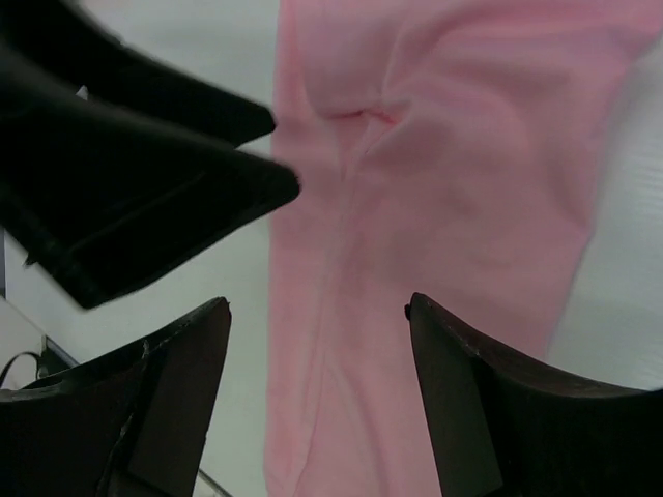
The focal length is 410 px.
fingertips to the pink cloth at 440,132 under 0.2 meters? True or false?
true
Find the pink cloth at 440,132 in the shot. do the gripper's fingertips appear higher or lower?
lower
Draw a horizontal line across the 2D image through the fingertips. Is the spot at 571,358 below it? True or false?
true
